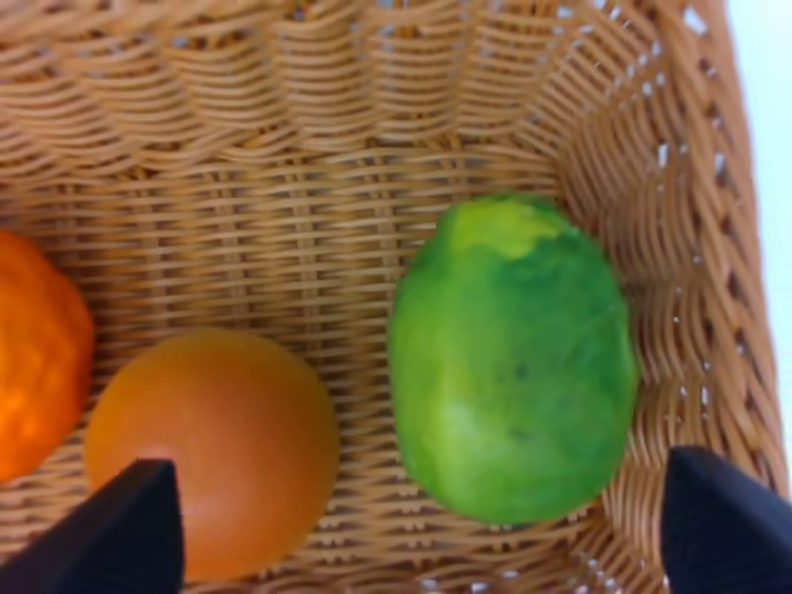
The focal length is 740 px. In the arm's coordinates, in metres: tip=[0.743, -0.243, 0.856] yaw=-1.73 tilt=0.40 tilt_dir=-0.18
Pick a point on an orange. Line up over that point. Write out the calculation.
Orange: pixel (224, 402)
Where the gripper would land: (409, 426)
Error right in the image ≈ -0.047 m
Error up in the image ≈ 0.006 m
Image right, in the arm's axes = (cos(yaw), sin(yaw)) = (cos(-1.73), sin(-1.73)) = (-0.159, -0.987)
Image up, in the arm's axes = (-sin(yaw), cos(yaw)) = (0.987, -0.159)
Move = error right × image right + error up × image up = -0.047 × (-0.159, -0.987) + 0.006 × (0.987, -0.159) = (0.013, 0.045) m
Target = tip + move = (0.743, -0.243) + (0.013, 0.045) = (0.756, -0.198) m
Distance to move = √(0.013² + 0.045²) = 0.047 m
Already lined up (within 0.02 m)? 0.047 ≥ 0.02, so no
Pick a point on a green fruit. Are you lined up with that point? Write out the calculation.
Green fruit: pixel (512, 359)
Where the gripper would land: (409, 426)
Error right in the image ≈ 0.025 m
Error up in the image ≈ 0.017 m
Image right, in the arm's axes = (cos(yaw), sin(yaw)) = (cos(-1.73), sin(-1.73)) = (-0.159, -0.987)
Image up, in the arm's axes = (-sin(yaw), cos(yaw)) = (0.987, -0.159)
Move = error right × image right + error up × image up = 0.025 × (-0.159, -0.987) + 0.017 × (0.987, -0.159) = (0.013, -0.027) m
Target = tip + move = (0.743, -0.243) + (0.013, -0.027) = (0.756, -0.270) m
Distance to move = √(0.013² + (-0.027)²) = 0.030 m
Lined up (within 0.02 m)? 0.030 ≥ 0.02, so no
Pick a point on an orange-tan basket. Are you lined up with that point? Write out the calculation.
Orange-tan basket: pixel (240, 163)
Where the gripper would land: (409, 426)
Error right in the image ≈ -0.052 m
Error up in the image ≈ 0.076 m
Image right, in the arm's axes = (cos(yaw), sin(yaw)) = (cos(-1.73), sin(-1.73)) = (-0.159, -0.987)
Image up, in the arm's axes = (-sin(yaw), cos(yaw)) = (0.987, -0.159)
Move = error right × image right + error up × image up = -0.052 × (-0.159, -0.987) + 0.076 × (0.987, -0.159) = (0.083, 0.039) m
Target = tip + move = (0.743, -0.243) + (0.083, 0.039) = (0.826, -0.204) m
Distance to move = √(0.083² + 0.039²) = 0.092 m
Lined up (within 0.02 m)? 0.092 ≥ 0.02, so no
